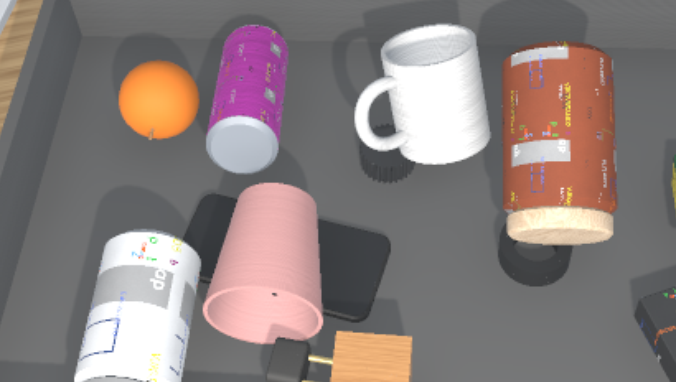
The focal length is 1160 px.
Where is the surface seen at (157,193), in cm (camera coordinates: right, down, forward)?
(-14.0, 0.2, 90.0)

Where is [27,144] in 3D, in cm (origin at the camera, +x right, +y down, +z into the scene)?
(-23.6, -3.6, 87.8)

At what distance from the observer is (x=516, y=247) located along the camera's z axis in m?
0.857

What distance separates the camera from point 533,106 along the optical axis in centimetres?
78.7

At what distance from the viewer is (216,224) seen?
0.871 m

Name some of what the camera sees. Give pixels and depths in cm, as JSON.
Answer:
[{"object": "jar", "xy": [137, 331], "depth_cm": 75.7}, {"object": "charger", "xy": [292, 368], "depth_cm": 78.3}, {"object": "mug", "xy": [429, 96], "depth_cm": 81.8}, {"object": "cup", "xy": [267, 260], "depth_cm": 77.0}]

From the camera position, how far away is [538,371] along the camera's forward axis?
31.54 inches

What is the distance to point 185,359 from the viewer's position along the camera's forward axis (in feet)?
2.687

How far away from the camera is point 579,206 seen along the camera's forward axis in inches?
30.37

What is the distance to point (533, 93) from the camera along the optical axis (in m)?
0.789

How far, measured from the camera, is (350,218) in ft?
2.882
